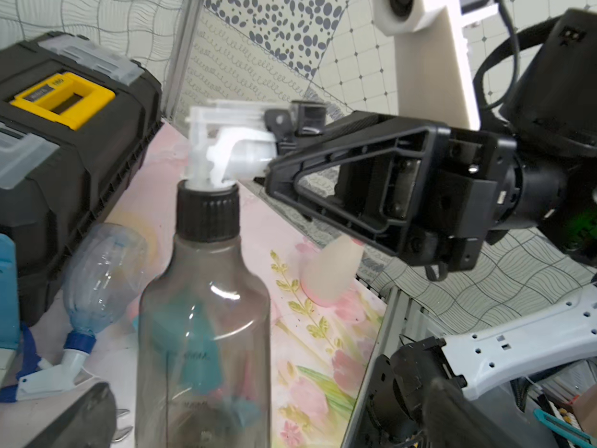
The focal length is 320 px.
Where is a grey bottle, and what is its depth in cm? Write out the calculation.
Position in the image: (204, 306)
Edges: (139, 345), (269, 348)
Apparent size = √((269 − 139)² + (348 − 345)²) = 130 px
Physical size ≈ 6.3 cm
Depth = focal length × physical size / apparent size = 320 × 6.3 / 130 = 15.5 cm
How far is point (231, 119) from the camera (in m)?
0.145
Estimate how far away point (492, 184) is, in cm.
14.6
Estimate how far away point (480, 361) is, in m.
0.380
